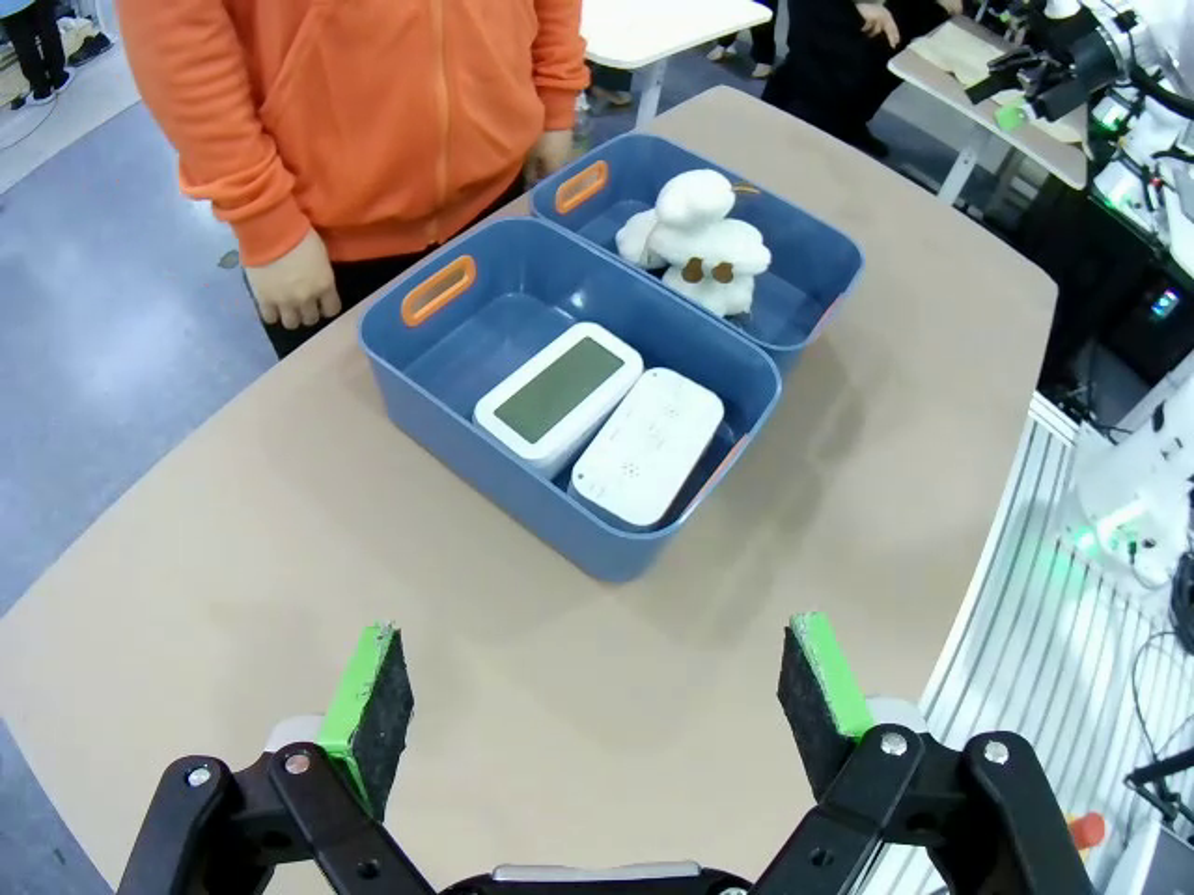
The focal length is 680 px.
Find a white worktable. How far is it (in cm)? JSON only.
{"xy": [631, 36], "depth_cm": 101.7}
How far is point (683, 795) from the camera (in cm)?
41.6
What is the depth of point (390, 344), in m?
0.518
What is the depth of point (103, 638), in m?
0.404
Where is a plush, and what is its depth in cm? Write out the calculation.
Pixel: (711, 252)
Endpoints: (656, 206), (762, 272)
Size in the image = sqrt((762 - 656)^2 + (272 - 206)^2) = 125 px
Real size: about 11.2 cm
Distance = focal length * real size / size in the image = 680 * 11.2 / 125 = 60.9 cm
